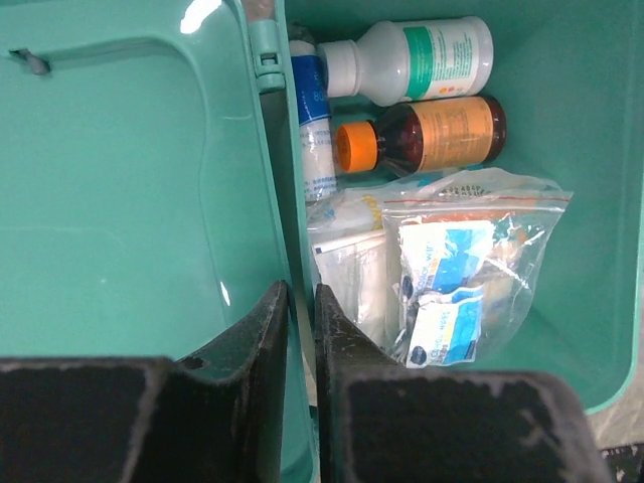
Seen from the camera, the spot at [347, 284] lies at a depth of 208 mm.
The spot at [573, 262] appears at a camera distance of 218 mm.
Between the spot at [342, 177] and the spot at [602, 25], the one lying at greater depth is the spot at [342, 177].
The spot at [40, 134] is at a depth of 153 mm.
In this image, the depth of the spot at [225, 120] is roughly 145 mm.
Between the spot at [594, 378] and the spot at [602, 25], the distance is 177 mm.
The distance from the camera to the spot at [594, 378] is 209 mm.
